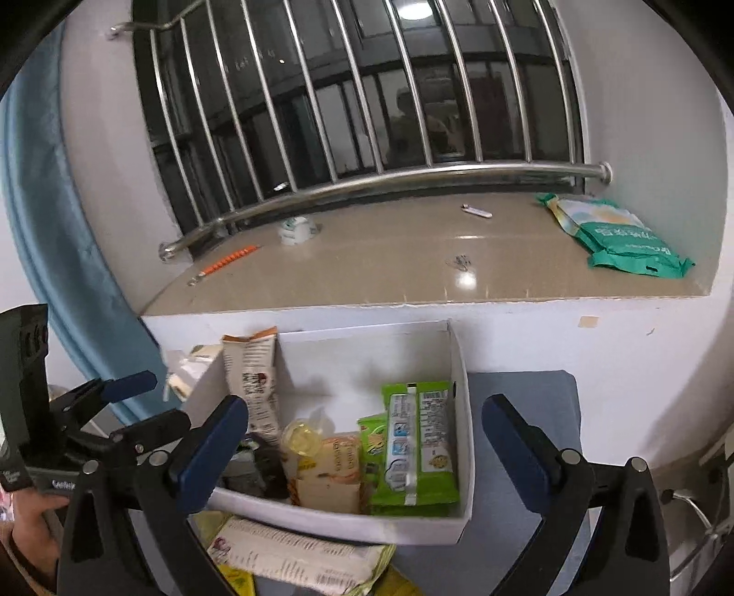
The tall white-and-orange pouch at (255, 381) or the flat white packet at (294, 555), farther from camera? From the camera's viewpoint, the farther of the tall white-and-orange pouch at (255, 381) and the flat white packet at (294, 555) is the tall white-and-orange pouch.
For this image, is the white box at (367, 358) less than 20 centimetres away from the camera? No
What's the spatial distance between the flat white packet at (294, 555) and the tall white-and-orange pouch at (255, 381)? Going straight from the flat white packet at (294, 555) to the tall white-and-orange pouch at (255, 381) covers 20.0 centimetres.
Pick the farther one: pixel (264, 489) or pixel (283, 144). Between pixel (264, 489) and pixel (283, 144), the one lying at greater depth is pixel (283, 144).
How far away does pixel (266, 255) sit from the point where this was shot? Measured from the camera, pixel (266, 255) is 62.4 centimetres away.
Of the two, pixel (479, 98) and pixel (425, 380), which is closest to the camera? Looking at pixel (479, 98) and pixel (425, 380), what sits nearer the lens is pixel (425, 380).
